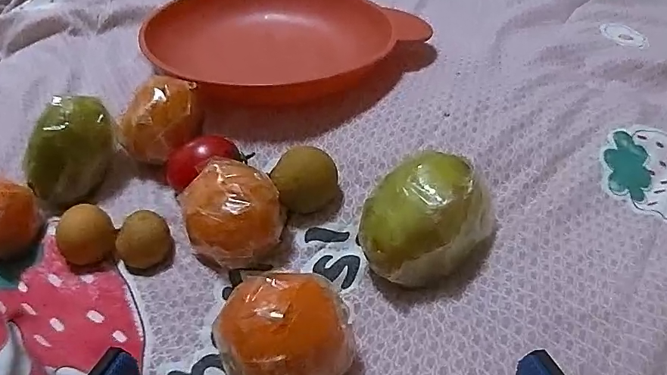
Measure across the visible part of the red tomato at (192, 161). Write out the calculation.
Real size ≈ 3.3 cm
Endpoints: (165, 176), (232, 142)
Size in the image = sqrt((232 - 165)^2 + (176 - 142)^2) = 75 px
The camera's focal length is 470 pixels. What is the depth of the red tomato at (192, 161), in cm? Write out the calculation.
Depth = focal length * real size / size in the image = 470 * 3.3 / 75 = 20.7 cm
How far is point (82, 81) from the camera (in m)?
0.258
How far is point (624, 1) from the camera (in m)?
0.299
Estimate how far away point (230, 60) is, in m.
0.249
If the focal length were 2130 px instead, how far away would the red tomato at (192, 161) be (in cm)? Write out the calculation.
Depth = focal length * real size / size in the image = 2130 * 3.3 / 75 = 93.7 cm
